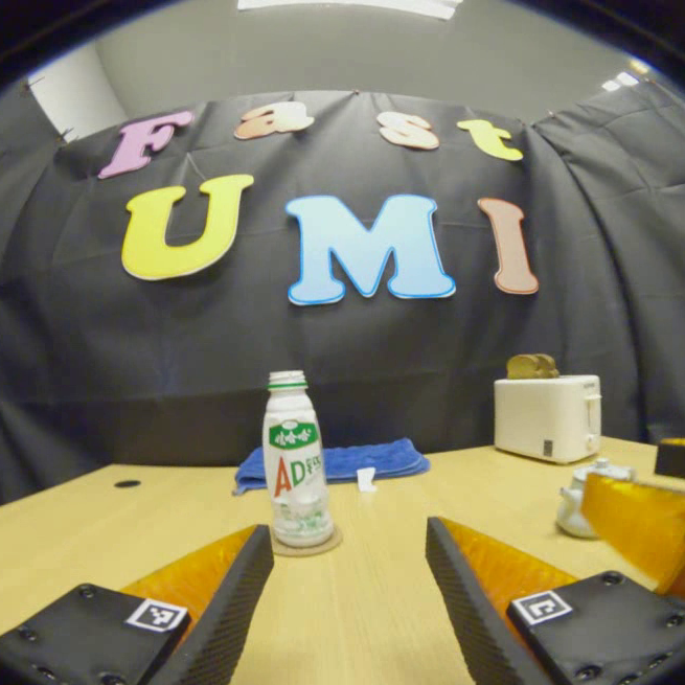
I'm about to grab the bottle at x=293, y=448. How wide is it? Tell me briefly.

My estimate is 2.5 inches.

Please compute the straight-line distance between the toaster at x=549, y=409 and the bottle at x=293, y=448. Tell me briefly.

About 17.4 inches.

